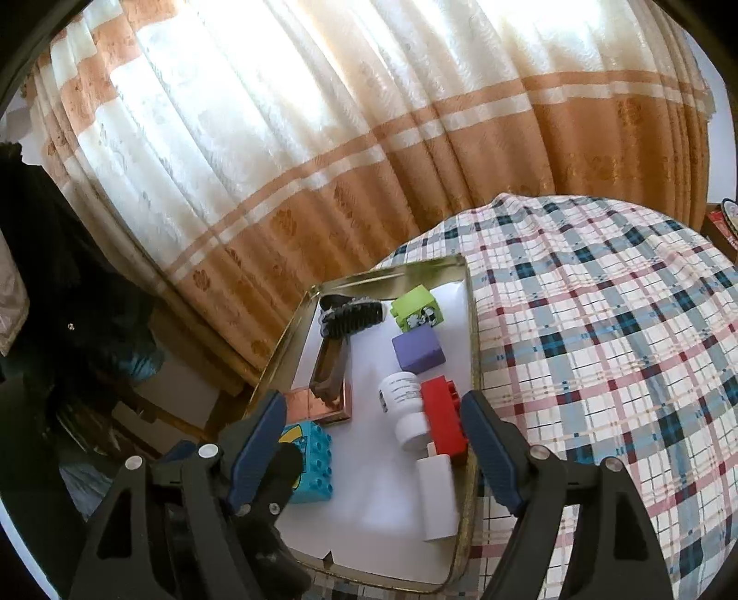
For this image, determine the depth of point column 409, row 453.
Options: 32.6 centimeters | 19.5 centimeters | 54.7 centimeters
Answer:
19.5 centimeters
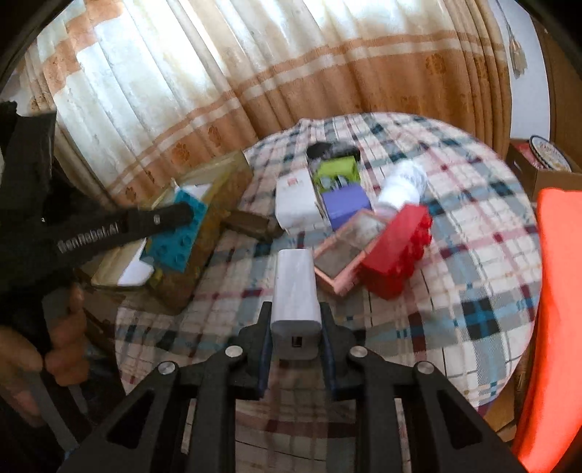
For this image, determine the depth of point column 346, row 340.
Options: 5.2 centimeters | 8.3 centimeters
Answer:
8.3 centimeters
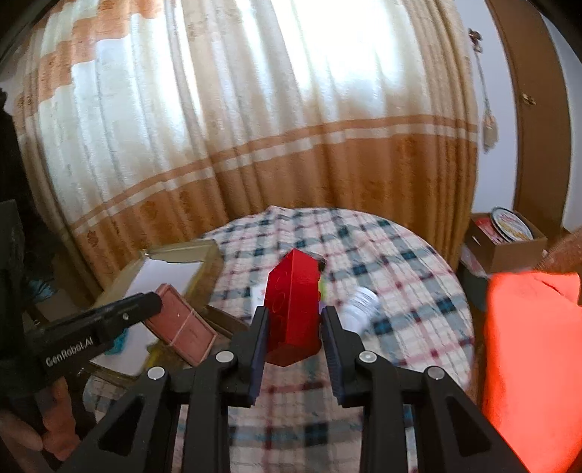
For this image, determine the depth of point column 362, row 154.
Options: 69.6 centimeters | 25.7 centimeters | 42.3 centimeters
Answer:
69.6 centimeters
